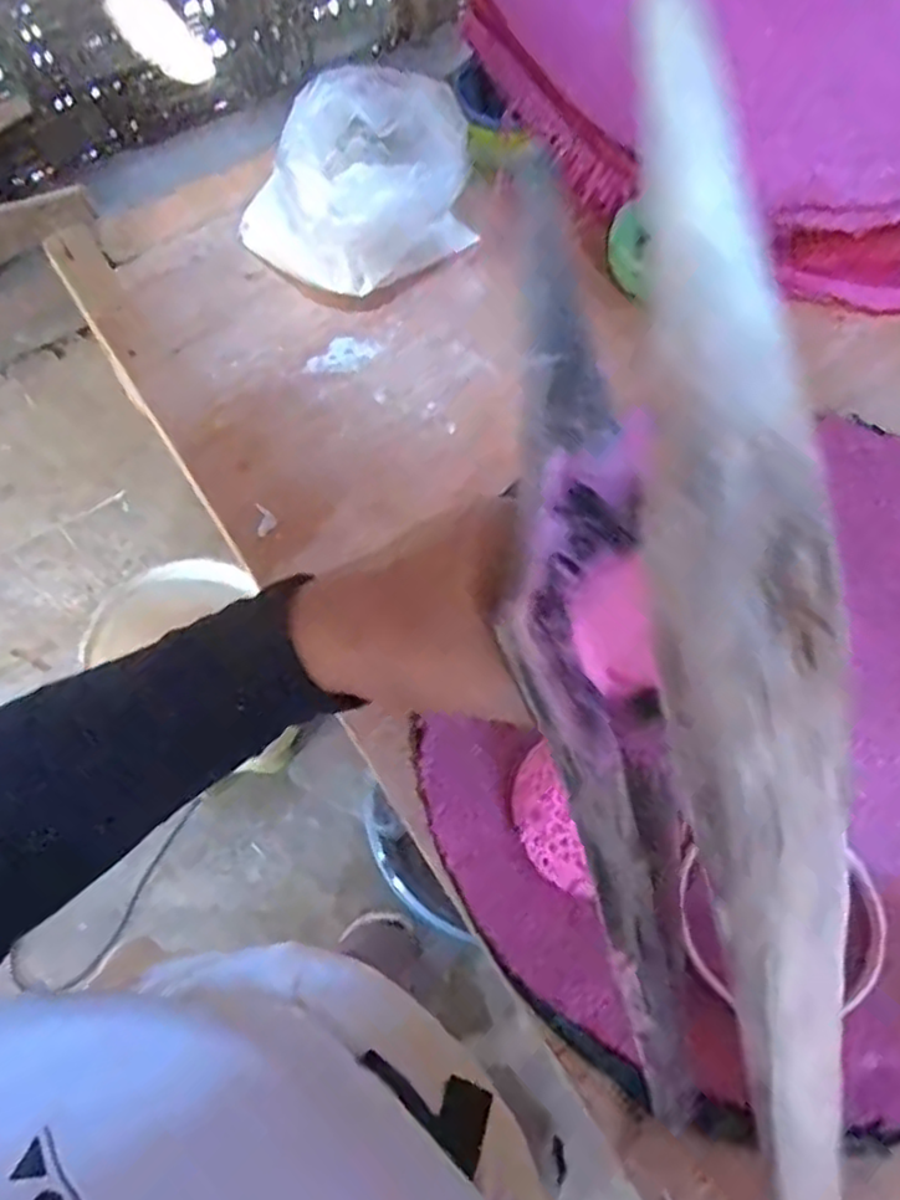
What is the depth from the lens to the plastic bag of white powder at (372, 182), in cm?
45.3
